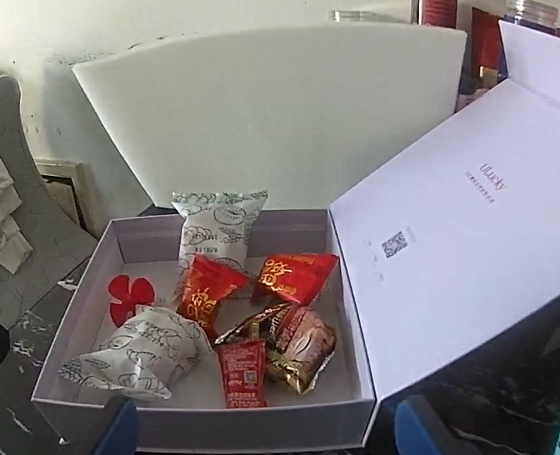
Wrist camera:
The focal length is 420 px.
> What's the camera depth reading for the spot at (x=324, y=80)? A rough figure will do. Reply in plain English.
0.36 m, roughly.
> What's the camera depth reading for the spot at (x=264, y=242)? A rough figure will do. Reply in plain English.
0.42 m, roughly.
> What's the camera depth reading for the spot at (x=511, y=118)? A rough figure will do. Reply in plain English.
0.29 m, roughly.
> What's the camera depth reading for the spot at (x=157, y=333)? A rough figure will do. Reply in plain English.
0.28 m, roughly.
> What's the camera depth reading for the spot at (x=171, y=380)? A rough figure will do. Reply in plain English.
0.27 m, roughly.
